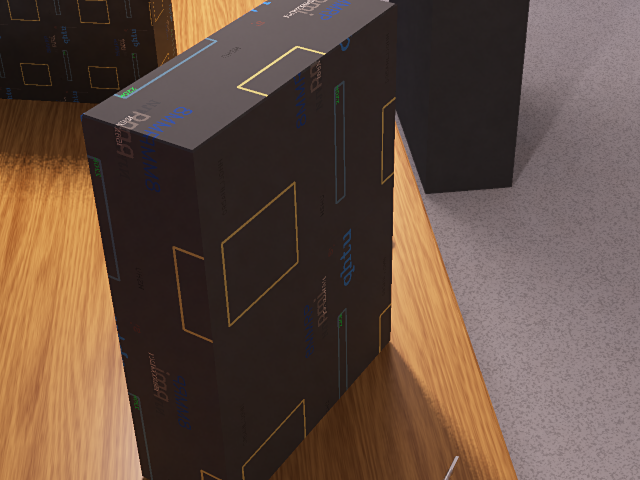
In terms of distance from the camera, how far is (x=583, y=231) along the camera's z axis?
2.237 metres

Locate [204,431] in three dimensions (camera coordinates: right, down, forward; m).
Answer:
(-0.054, 0.090, 0.511)

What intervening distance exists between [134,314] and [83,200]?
30.7 cm

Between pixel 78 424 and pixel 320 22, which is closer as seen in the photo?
pixel 320 22

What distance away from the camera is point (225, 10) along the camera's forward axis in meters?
1.048

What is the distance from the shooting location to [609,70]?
111.01 inches

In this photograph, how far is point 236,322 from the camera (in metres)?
0.483

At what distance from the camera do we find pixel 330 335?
22.57 inches

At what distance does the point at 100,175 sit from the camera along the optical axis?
454 millimetres

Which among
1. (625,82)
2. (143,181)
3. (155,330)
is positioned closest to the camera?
(143,181)

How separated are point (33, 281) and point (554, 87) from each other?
2229mm

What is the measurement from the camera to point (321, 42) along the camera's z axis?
0.490 metres

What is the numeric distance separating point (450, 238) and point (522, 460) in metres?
0.613

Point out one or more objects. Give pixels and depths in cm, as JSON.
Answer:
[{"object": "box", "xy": [250, 231], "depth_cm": 47.0}]

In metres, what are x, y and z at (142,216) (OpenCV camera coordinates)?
(-0.074, -0.010, 0.453)

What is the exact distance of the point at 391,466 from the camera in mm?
568

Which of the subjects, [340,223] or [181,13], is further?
[181,13]

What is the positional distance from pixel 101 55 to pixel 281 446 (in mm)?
430
